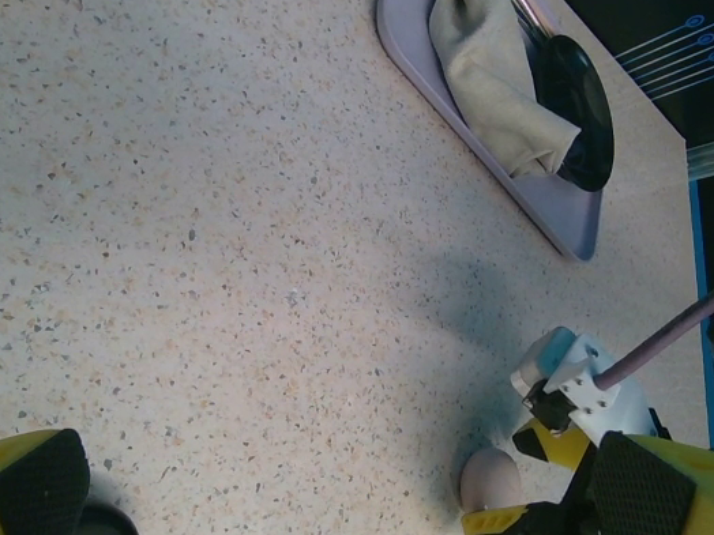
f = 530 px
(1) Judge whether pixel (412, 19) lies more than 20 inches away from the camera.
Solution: No.
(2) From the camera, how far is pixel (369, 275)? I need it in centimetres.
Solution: The distance from the camera to pixel (369, 275) is 32.3 centimetres.
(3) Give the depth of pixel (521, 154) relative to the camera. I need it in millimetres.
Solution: From the viewpoint of this photo, pixel (521, 154) is 413 millimetres away.
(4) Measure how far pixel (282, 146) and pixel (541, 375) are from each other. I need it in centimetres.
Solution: A straight line from pixel (282, 146) to pixel (541, 375) would be 18.3 centimetres long.
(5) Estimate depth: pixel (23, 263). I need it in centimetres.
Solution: In this image, the depth of pixel (23, 263) is roughly 19.9 centimetres.
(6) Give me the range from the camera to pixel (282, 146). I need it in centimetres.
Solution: From where the picture was taken, pixel (282, 146) is about 29.4 centimetres away.
